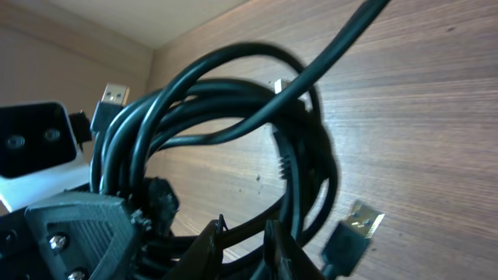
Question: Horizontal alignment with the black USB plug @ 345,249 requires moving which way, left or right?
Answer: right

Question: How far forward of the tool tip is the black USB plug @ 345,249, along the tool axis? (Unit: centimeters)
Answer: 0.8

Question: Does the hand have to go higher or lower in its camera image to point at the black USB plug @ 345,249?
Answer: down

